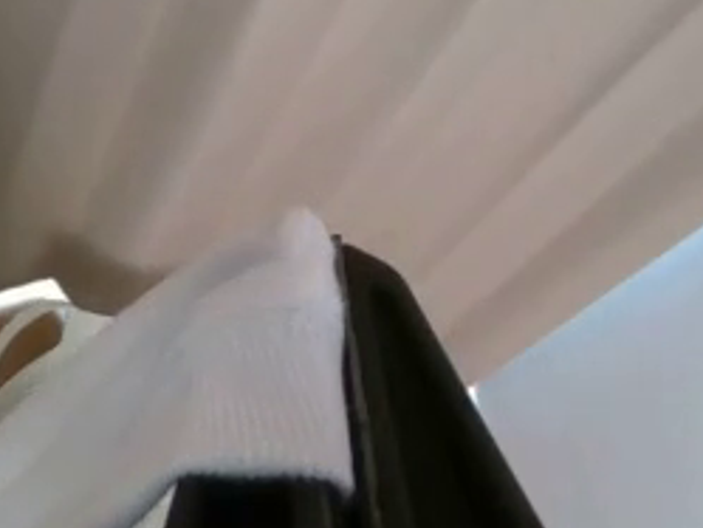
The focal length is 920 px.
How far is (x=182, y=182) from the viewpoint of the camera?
1.086 meters

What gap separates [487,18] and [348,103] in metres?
0.174

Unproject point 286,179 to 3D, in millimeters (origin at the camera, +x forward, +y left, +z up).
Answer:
(1112, 79, 102)

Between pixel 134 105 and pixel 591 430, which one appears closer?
pixel 134 105

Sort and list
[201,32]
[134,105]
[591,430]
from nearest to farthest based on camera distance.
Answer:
[201,32], [134,105], [591,430]

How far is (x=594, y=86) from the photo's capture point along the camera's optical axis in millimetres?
989

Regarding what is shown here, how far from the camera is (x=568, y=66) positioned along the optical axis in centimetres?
96.5

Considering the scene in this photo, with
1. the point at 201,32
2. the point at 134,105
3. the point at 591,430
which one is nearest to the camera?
the point at 201,32

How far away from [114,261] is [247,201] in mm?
228

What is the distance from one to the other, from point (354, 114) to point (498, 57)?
0.163 metres

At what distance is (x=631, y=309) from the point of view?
123.4 cm

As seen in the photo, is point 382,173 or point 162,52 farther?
point 382,173

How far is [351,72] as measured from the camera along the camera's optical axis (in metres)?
0.960

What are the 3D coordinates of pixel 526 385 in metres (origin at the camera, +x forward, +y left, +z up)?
(1.391, -0.258, -0.181)

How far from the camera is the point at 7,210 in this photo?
1.128 metres

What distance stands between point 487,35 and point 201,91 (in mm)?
294

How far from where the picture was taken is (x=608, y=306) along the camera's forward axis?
127.5 centimetres

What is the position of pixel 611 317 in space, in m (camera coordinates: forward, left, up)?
(1.262, -0.343, -0.073)

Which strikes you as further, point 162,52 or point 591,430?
point 591,430

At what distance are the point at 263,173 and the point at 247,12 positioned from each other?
259 mm

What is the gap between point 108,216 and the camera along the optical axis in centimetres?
117.8

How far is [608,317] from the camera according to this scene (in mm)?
1268

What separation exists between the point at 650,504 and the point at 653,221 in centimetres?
33.7
